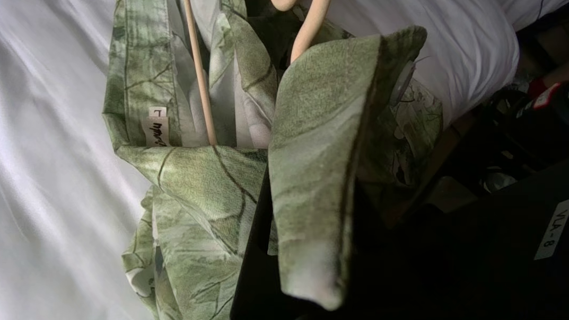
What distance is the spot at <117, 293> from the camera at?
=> 27 cm.
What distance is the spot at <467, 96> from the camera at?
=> 52 cm.
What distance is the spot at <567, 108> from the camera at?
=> 41 cm.
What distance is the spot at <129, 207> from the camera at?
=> 29 cm.
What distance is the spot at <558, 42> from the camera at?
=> 145 cm.
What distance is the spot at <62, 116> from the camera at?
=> 29 cm.
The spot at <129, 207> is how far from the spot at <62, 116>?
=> 10 cm.
